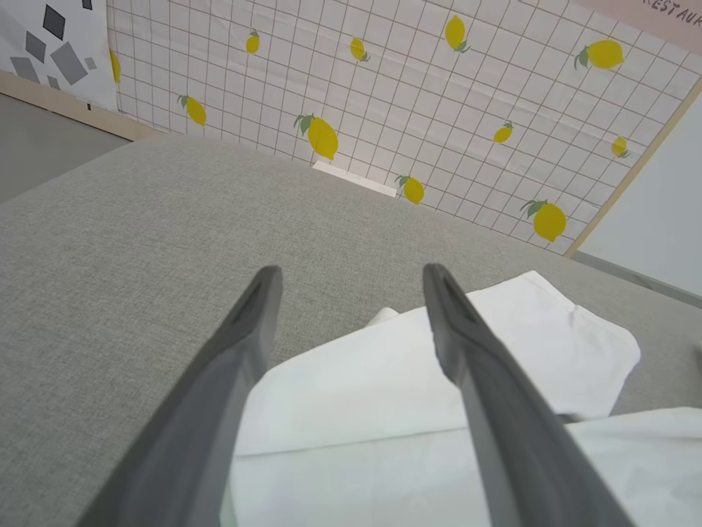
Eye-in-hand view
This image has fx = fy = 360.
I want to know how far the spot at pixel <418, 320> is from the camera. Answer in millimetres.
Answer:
233mm
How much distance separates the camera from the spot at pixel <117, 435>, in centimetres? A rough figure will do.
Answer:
15cm
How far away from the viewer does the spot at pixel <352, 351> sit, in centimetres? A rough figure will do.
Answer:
20cm
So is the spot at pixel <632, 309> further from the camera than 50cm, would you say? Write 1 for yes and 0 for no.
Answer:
0
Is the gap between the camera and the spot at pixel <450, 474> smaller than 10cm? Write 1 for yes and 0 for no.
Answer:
0
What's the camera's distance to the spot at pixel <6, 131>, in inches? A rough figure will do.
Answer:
34in
